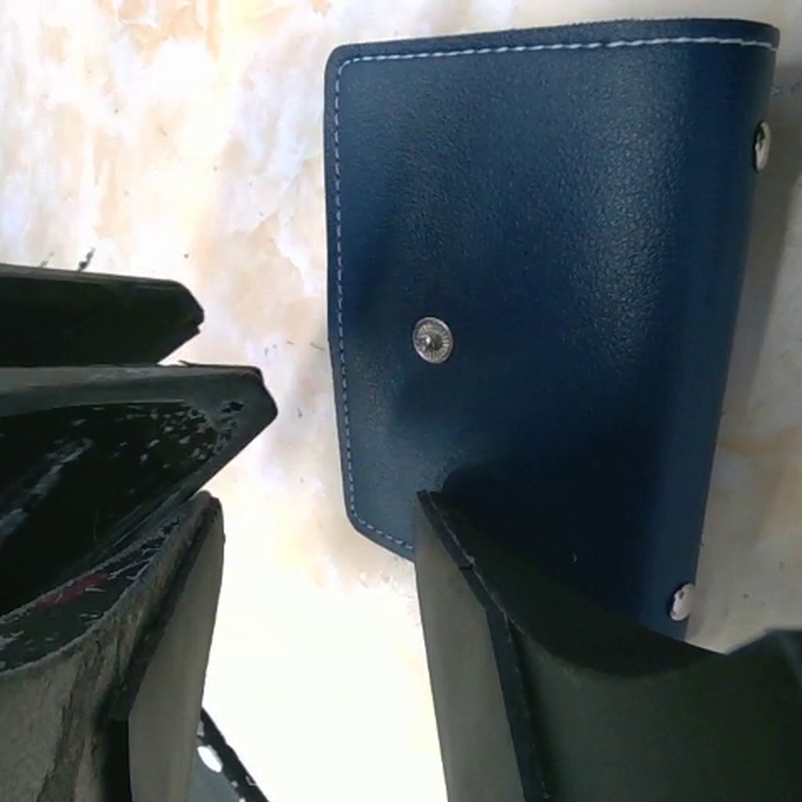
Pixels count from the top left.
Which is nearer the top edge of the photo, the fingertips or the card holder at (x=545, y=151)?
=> The card holder at (x=545, y=151)
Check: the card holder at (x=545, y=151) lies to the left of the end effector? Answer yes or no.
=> No
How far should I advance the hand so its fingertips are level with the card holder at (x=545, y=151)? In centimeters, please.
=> 2.1 cm
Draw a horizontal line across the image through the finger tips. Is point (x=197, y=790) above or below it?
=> Below
